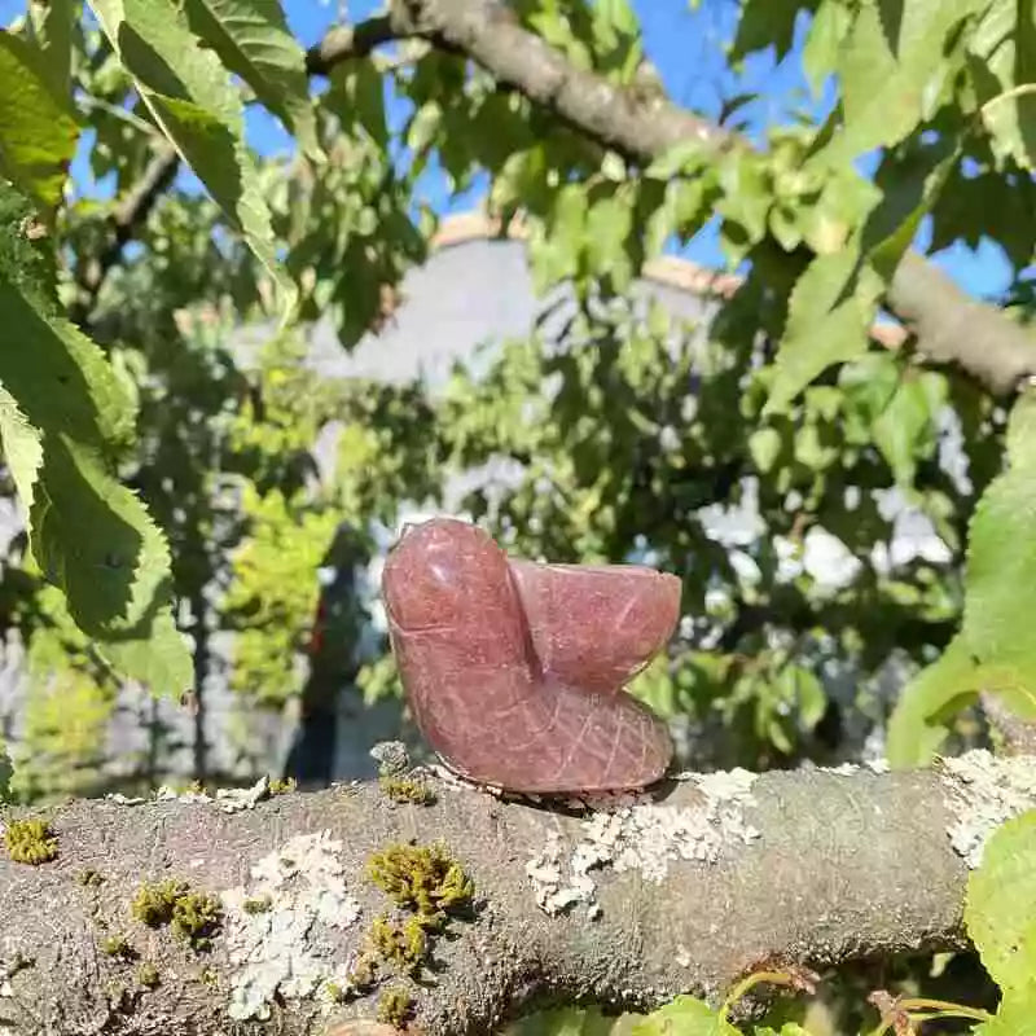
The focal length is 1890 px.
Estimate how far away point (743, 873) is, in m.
0.363
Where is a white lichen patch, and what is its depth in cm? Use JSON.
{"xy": [642, 839], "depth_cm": 36.1}
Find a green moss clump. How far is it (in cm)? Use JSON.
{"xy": [421, 879], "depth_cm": 33.5}
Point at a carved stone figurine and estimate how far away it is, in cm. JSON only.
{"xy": [527, 661], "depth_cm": 36.9}
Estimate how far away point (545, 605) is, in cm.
36.9
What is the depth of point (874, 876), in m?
0.373
